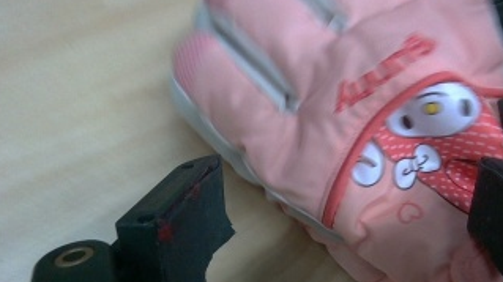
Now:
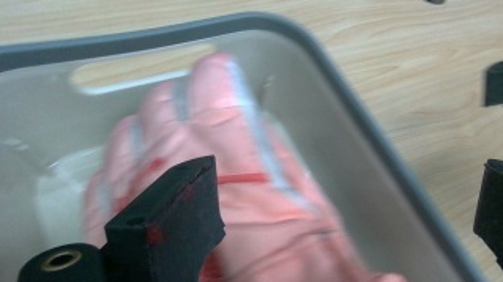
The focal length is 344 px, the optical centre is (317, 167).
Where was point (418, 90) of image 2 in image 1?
[142, 48]
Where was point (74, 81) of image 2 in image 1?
out of view
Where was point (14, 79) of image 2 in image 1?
out of view
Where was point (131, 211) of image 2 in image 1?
on the gripper
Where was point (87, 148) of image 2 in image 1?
out of view
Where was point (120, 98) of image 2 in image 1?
out of view
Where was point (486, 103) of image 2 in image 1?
moved
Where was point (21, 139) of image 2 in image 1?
out of view
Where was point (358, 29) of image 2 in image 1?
out of view
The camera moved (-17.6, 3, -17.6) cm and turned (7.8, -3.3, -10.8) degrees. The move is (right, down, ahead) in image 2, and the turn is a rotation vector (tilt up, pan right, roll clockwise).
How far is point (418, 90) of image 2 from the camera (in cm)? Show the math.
Same point in image 1: (142, 48)
Lens distortion: small
With the camera's turn undone = (142, 48) rotated by (-7.8, 3.3, 10.8) degrees = (192, 74)
Shift in x = 192 - 418 = -226 px
Pixels from centre = 192 - 317 = -125 px
Depth = (focal length * move right - pixels from centre * move ahead) / shift = (344 * (-17.6) - (-125) * (-17.6)) / (-226) = (-6054.4 - 2200) / (-226) = -8254.4 / (-226) = 36.5 cm
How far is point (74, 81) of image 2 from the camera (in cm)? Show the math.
Same point in image 1: out of view, so can't triangulate
Depth by eye ≈ 19.0 cm
